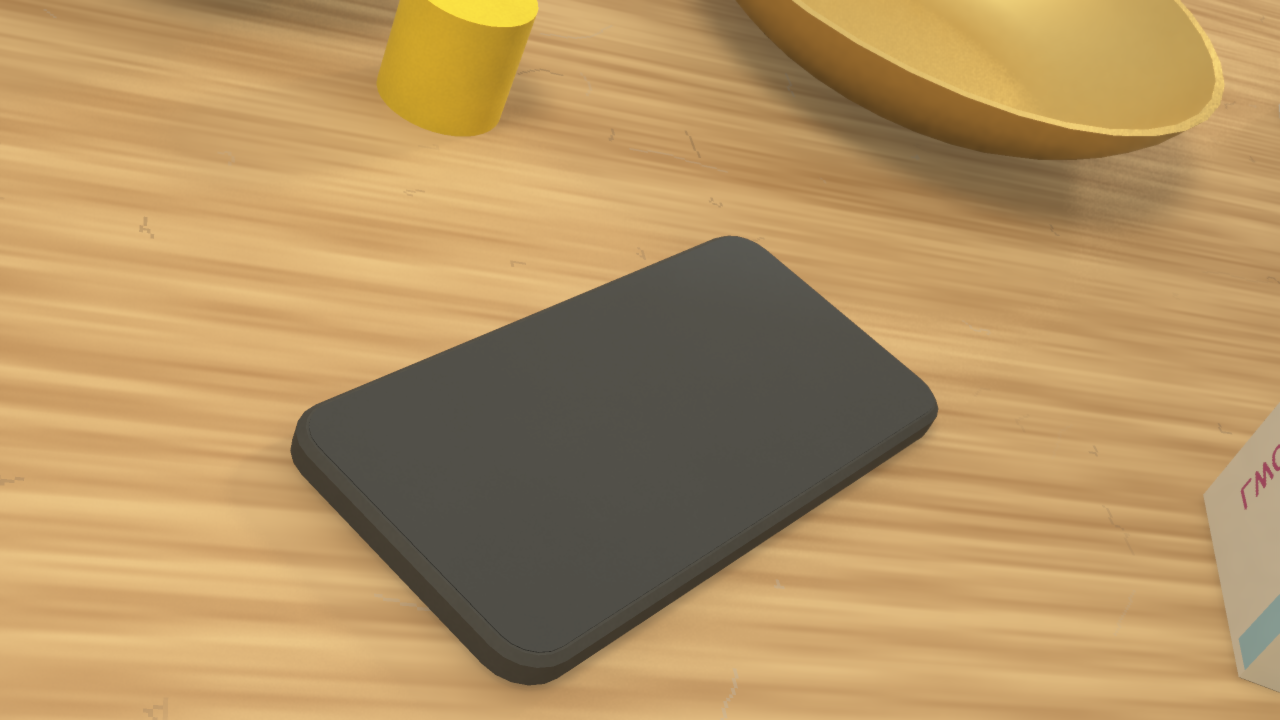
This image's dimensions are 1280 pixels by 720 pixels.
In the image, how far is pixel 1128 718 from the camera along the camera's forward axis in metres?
0.33

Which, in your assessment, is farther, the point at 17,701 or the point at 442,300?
the point at 442,300

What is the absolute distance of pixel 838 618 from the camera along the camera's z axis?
31.9 cm

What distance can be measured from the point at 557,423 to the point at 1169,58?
293 millimetres

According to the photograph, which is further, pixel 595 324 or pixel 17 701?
pixel 595 324

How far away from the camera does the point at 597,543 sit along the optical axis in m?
0.30

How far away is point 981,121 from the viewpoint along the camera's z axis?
43.1cm

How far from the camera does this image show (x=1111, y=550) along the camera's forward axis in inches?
14.38

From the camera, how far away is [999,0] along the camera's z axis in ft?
1.82

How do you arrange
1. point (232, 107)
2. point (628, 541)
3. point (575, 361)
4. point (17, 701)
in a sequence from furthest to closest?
point (232, 107), point (575, 361), point (628, 541), point (17, 701)

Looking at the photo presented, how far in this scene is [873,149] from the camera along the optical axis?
1.527 feet

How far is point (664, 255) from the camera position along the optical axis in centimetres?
39.0

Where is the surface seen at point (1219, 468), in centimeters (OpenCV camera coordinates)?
(14.5, 2.7, 40.5)

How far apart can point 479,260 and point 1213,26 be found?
1.291ft

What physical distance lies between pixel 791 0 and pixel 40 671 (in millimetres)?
265

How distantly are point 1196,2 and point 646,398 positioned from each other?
414 millimetres

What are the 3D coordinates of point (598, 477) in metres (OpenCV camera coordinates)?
(-0.008, 0.023, 0.312)
